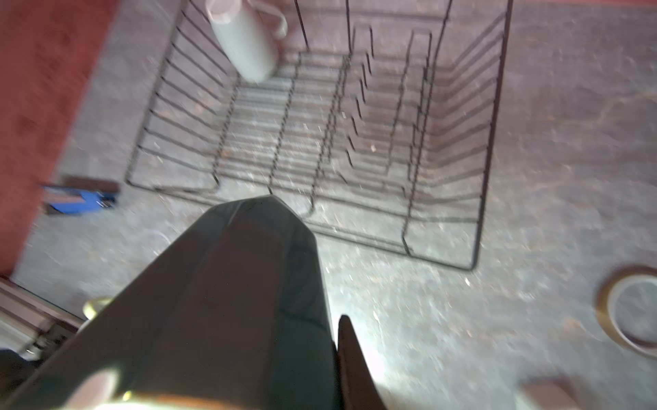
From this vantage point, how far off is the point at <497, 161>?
Approx. 0.346m
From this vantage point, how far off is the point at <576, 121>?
Approx. 0.334m
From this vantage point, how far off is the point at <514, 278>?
Approx. 0.320m
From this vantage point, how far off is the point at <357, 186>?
Approx. 0.379m
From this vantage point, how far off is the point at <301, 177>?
Approx. 0.398m
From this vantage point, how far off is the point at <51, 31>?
Approx. 0.497m
